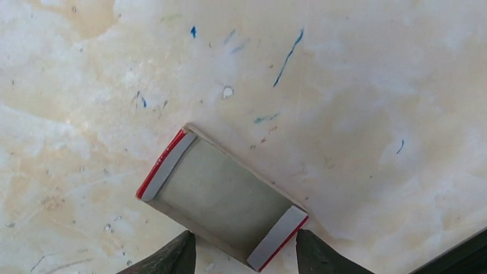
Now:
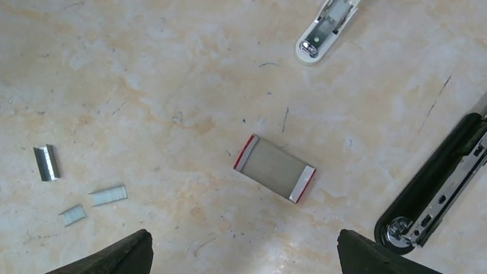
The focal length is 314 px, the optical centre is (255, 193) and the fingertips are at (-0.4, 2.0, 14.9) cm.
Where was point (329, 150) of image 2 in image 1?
[355, 149]
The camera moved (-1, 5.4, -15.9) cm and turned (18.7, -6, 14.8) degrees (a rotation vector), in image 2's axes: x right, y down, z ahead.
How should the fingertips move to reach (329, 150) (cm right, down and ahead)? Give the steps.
In image 1: (355, 149)
Lens distortion: small
With the camera's turn undone = (355, 149) rotated by (-18.7, 6, -14.8) degrees = (390, 222)
Shift in y = 222 - 150 = 72 px
Pixels from centre = 222 - 193 = 29 px
Depth = (focal length * move down - pixels from centre * move ahead) / shift = (314 * 5.4 - 29 * (-15.9)) / 72 = (1695.6 - (-461.1)) / 72 = 2156.7 / 72 = 30.0 cm
Right of the camera = (x - centre x) * depth / focal length = (329 - 255) * 30.0 / 314 = 7.1 cm
Down from the camera = (y - centre y) * depth / focal length = (150 - 193) * 30.0 / 314 = -4.1 cm
Offset = (right, down, depth) - fingertips = (7.1, -4.1, 30.0) - (-0.4, 2.0, 14.9) = (7.5, -6.1, 15.1) cm
Between the fingers? no
